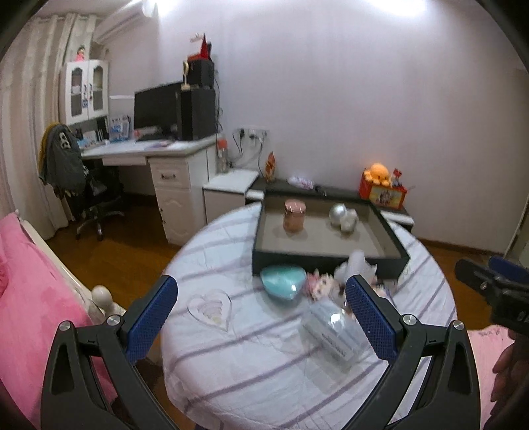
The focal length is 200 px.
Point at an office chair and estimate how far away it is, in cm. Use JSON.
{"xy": [89, 198], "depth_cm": 127.6}
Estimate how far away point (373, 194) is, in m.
1.236
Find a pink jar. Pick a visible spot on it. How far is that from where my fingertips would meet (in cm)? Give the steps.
Where the fingertips would meet: at (259, 270), depth ≈ 13.1 cm
Pink jar: at (294, 215), depth ≈ 41.5 cm
Ahead = object depth − fingertip depth = 41.5 − 13.1 = 28.4 cm
Right of the fingertips ≈ 7.3 cm
Down from the fingertips ≈ -3.9 cm
Straight-line distance = √(ahead² + right² + down²) = √(28.4² + 7.3² + (-3.9)²) = 29.6 cm
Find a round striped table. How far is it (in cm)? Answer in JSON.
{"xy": [251, 357], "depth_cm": 20.3}
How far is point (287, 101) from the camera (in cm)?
127.5
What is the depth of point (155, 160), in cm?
111.3
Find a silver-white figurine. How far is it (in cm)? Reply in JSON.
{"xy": [343, 216], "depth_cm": 42.5}
